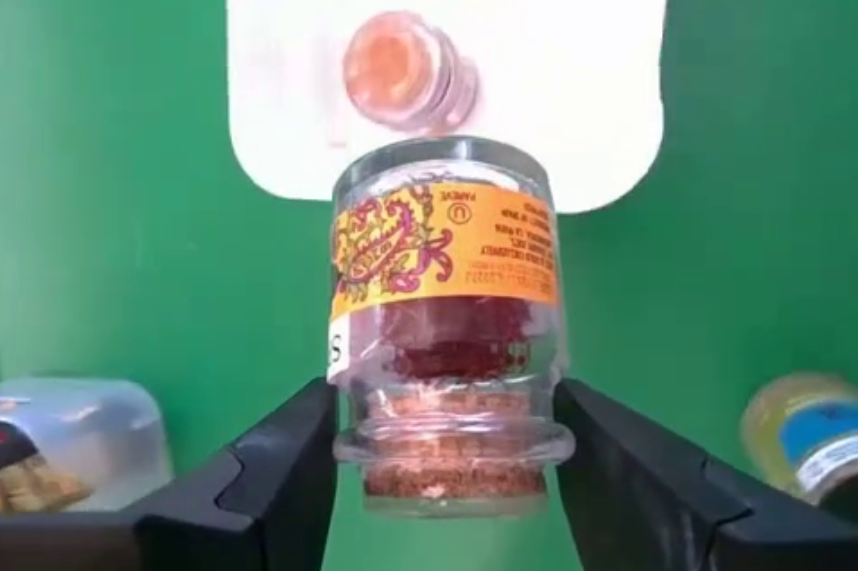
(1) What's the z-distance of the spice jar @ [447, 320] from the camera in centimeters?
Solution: Relative to the camera, the spice jar @ [447, 320] sits at a depth of 9.1 cm.
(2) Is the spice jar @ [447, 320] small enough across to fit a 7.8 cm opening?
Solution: Yes
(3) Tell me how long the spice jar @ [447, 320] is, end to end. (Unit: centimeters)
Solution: The maximum extent of the spice jar @ [447, 320] is roughly 6.2 cm.
